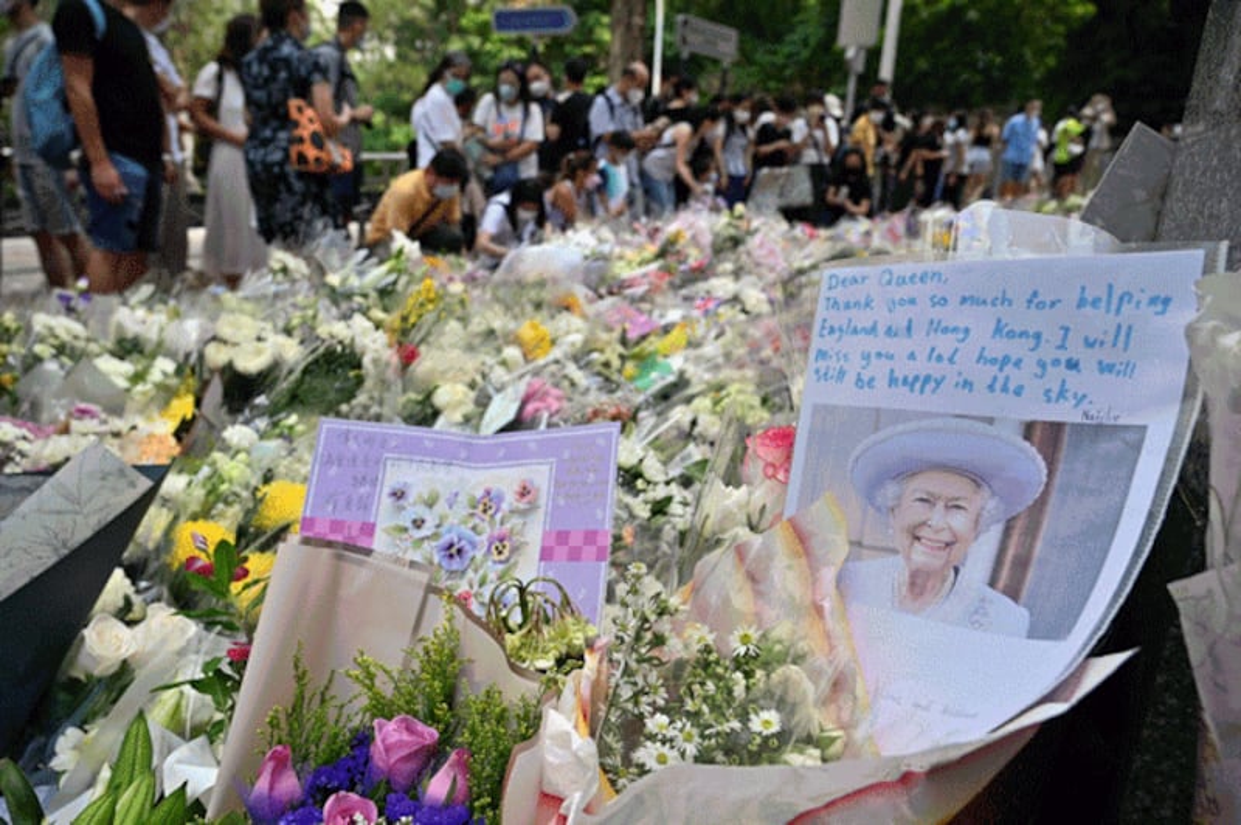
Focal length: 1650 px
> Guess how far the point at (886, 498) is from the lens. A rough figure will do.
From the lens, the point at (886, 498) is about 0.93 m away.
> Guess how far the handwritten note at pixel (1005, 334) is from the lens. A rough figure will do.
From the lens, the handwritten note at pixel (1005, 334) is about 0.93 m away.
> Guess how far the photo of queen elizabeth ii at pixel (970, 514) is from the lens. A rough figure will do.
From the lens, the photo of queen elizabeth ii at pixel (970, 514) is about 0.91 m away.
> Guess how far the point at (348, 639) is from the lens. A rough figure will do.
From the lens, the point at (348, 639) is about 0.96 m away.
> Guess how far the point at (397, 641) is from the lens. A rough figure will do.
From the lens, the point at (397, 641) is about 0.97 m away.
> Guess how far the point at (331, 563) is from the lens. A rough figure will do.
From the lens, the point at (331, 563) is about 0.95 m away.
